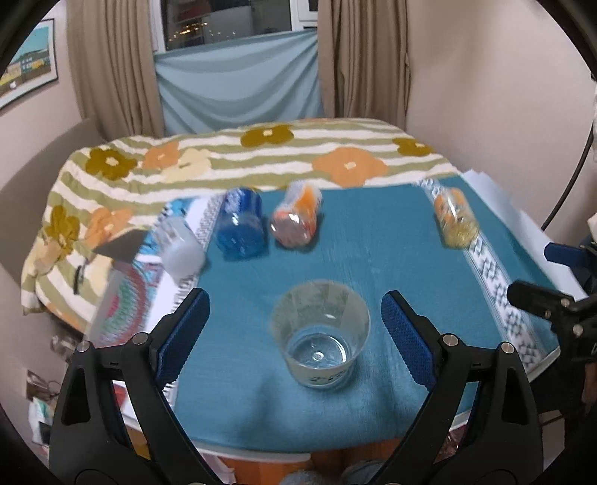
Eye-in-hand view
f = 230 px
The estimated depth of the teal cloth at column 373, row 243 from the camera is 31 cm.
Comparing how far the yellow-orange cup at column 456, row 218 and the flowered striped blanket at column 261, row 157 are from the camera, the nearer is the yellow-orange cup.
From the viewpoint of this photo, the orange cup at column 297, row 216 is 28 cm away.
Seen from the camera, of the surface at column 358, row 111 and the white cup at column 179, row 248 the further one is the surface at column 358, row 111.
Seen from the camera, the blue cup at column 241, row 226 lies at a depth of 28 cm.
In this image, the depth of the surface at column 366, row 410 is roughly 16 cm.
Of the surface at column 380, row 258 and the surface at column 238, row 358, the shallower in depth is the surface at column 238, row 358.
